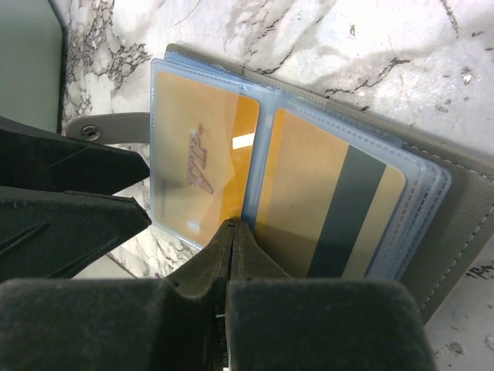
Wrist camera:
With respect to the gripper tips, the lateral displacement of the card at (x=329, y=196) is three centimetres right.
